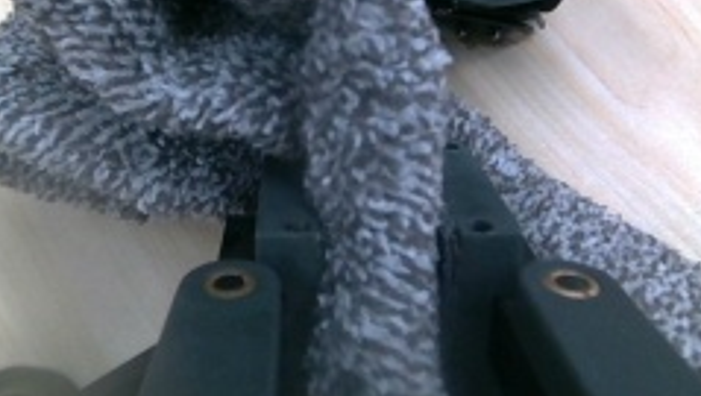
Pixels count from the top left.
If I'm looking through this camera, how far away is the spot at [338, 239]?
Looks like 7.9 cm.
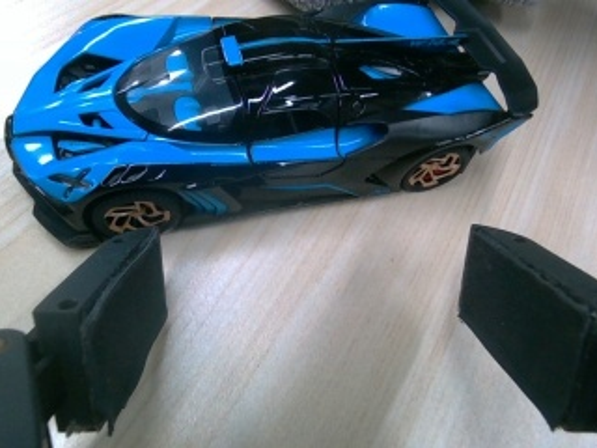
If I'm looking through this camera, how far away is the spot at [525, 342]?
Looks like 6.7 cm.
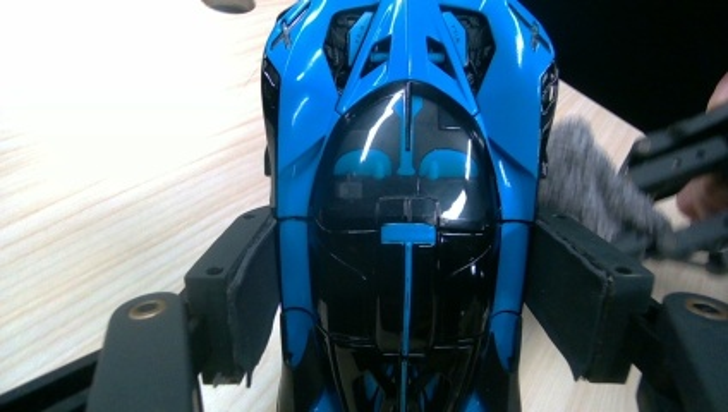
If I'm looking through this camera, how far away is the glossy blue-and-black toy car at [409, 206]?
Looks like 7.6 cm.
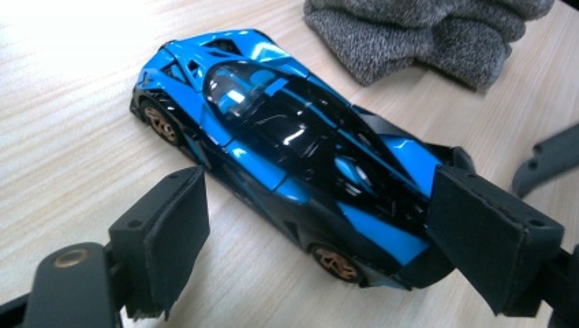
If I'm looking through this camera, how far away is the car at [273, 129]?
Looks like 10.1 cm.
